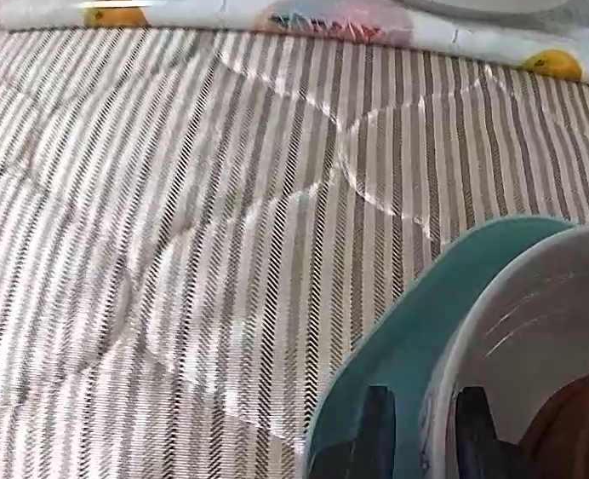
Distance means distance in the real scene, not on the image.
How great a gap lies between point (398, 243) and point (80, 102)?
0.174 metres

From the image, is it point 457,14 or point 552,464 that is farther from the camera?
point 457,14

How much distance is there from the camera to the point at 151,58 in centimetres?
26.3

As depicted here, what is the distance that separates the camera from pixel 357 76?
25.8 cm

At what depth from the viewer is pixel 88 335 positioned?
0.185 m

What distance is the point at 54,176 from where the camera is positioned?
22.3 centimetres

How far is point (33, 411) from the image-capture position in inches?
6.66

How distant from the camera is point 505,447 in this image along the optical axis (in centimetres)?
8.4

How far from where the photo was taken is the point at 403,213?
0.216 m

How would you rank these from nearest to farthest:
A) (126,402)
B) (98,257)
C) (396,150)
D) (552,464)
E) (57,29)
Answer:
(552,464) → (126,402) → (98,257) → (396,150) → (57,29)

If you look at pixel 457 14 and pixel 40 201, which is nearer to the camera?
pixel 40 201

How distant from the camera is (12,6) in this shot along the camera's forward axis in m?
0.268

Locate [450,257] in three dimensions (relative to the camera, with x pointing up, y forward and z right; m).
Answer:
(-0.005, 0.148, 0.045)

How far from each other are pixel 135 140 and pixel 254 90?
0.063 metres

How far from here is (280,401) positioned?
0.174 metres

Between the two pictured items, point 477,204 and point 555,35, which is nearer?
point 477,204

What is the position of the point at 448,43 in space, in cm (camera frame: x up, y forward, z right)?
(10.6, 25.8, 7.8)

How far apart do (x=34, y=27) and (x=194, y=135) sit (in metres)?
0.148

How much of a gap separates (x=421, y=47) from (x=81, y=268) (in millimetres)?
200

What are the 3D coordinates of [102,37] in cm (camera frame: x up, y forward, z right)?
(11.4, 27.2, -11.5)

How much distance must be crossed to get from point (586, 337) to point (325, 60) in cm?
19.3

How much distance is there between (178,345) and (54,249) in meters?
0.071

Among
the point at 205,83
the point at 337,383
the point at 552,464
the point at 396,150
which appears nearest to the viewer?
the point at 552,464
